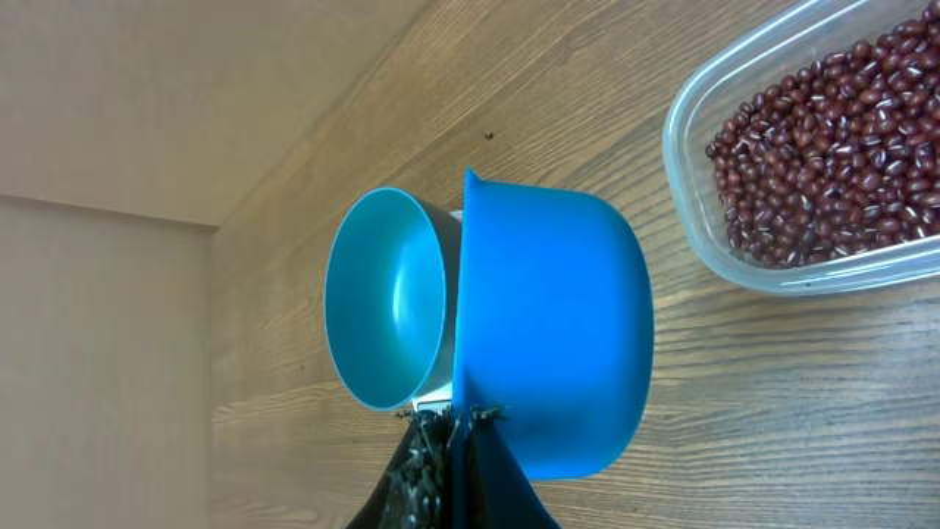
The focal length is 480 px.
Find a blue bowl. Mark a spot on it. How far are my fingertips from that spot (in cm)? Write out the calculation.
Where the fingertips would meet: pixel (465, 437), depth ≈ 9.5 cm
Blue bowl: pixel (389, 288), depth ≈ 43.9 cm
Forward = object depth − fingertip depth = 43.9 − 9.5 = 34.4 cm
Right of the fingertips ≈ -7.0 cm
Down from the fingertips ≈ -1.0 cm
Distance = √(forward² + right² + down²) = √(34.4² + (-7.0)² + (-1.0)²) = 35.1 cm
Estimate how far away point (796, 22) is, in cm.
20.2
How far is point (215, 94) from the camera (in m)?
0.616
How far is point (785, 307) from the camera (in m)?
0.255
